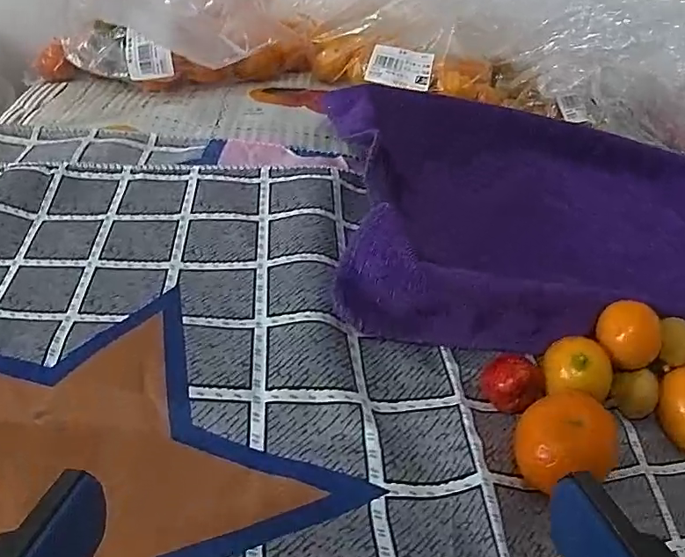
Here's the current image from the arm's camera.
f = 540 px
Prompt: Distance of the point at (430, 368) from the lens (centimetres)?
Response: about 22.5 cm

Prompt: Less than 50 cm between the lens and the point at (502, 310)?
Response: yes

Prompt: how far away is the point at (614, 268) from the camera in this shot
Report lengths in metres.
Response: about 0.302 m

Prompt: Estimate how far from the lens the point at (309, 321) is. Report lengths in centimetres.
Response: about 22.7 cm

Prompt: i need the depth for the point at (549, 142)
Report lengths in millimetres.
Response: about 386 mm

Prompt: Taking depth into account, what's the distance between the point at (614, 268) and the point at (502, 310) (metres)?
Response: about 0.126 m

